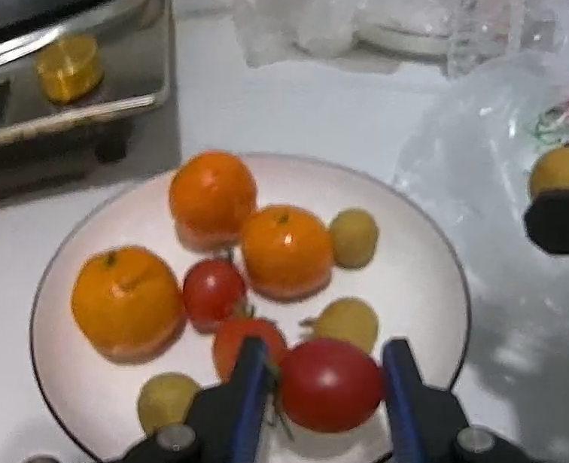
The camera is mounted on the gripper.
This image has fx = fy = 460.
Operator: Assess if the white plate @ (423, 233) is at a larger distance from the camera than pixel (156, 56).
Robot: no
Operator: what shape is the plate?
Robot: round
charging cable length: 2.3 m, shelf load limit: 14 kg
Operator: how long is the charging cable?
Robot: The charging cable is 2.3 m long.
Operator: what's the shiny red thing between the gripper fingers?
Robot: a tomato
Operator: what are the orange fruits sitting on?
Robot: a white plate with a dark rim
